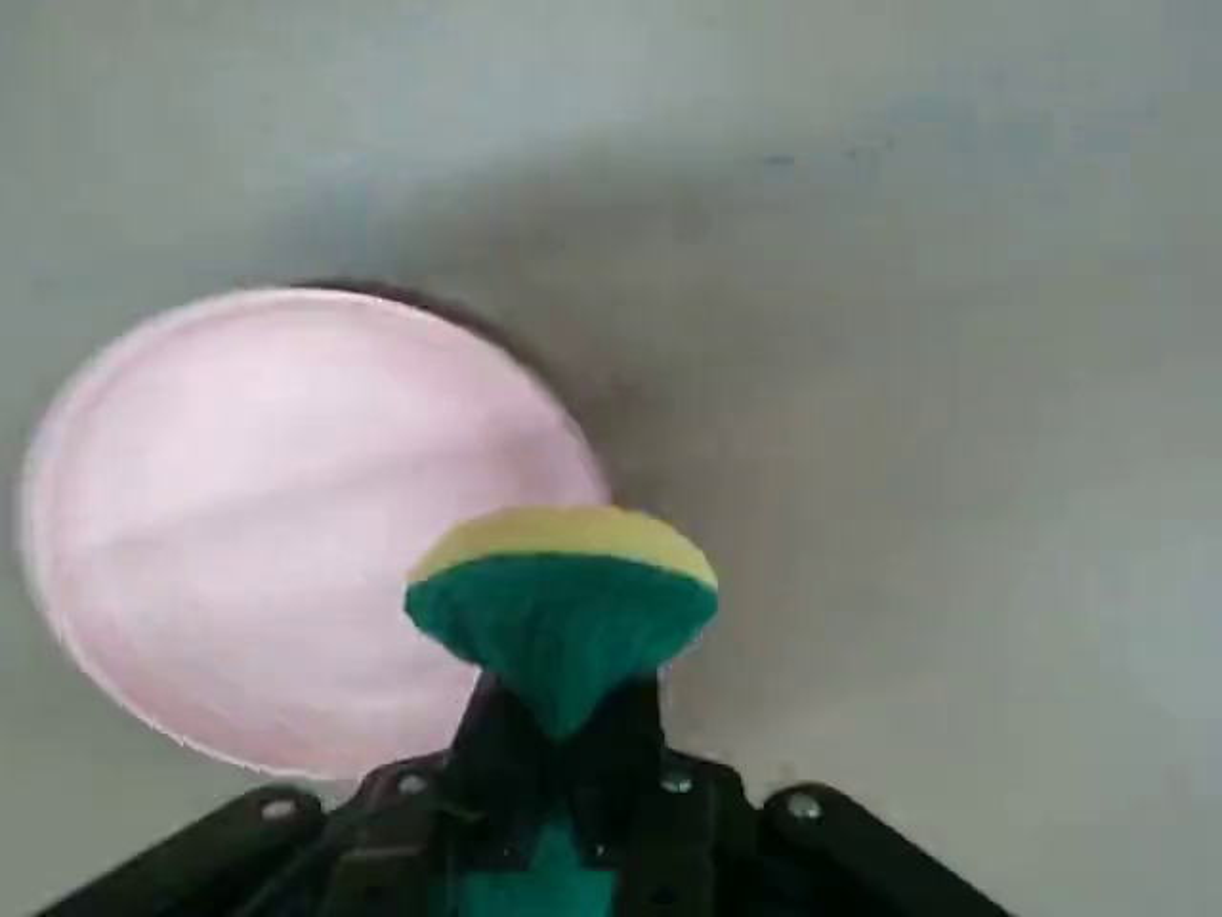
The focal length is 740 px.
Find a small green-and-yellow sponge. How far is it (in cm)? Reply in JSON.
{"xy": [562, 618], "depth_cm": 13.1}
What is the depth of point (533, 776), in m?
0.110
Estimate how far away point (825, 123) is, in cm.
25.3
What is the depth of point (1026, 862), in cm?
40.8
